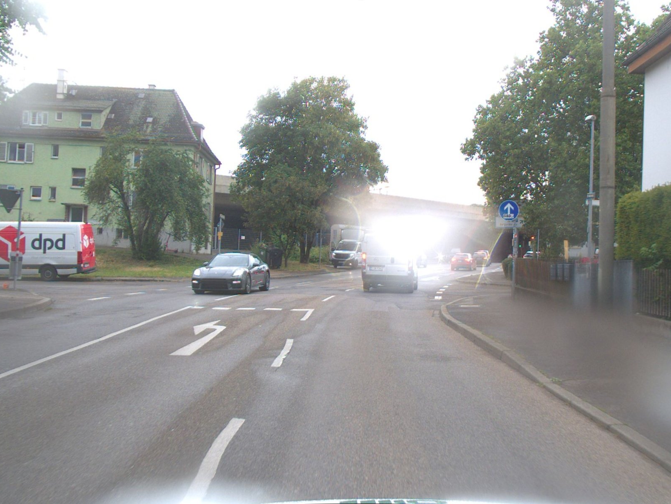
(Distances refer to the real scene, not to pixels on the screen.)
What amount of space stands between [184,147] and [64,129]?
8.69 m

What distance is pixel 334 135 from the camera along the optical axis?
166 ft

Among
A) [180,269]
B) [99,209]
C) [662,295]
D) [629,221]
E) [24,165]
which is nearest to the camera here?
[662,295]

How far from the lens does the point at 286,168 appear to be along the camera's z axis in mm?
49615

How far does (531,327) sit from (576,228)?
2595cm

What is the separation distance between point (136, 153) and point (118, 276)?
29.9 ft

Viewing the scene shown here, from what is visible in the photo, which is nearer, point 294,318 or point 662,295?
point 662,295

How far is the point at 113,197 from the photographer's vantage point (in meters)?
48.2

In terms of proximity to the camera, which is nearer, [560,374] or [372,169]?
[560,374]

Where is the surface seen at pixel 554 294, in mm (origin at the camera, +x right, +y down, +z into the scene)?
(5710, 1048, 17492)

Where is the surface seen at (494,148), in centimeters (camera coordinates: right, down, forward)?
(992, -614, 4204)

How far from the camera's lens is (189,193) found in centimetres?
4128

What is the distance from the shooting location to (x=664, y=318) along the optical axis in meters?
11.2

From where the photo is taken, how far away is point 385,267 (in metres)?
26.1

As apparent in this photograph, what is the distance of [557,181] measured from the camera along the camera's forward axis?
3748 cm

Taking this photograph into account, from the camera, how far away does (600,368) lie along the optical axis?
8630mm

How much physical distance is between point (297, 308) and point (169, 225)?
31.7 meters

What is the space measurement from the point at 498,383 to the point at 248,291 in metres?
17.0

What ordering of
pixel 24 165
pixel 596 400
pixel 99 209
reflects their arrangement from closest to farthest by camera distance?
pixel 596 400, pixel 99 209, pixel 24 165

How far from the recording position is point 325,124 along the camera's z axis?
51320 millimetres

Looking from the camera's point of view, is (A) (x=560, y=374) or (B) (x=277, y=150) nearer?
(A) (x=560, y=374)

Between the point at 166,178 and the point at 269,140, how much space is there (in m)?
13.4

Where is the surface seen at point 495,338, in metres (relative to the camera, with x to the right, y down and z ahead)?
(2.73, 1.41, 11.50)
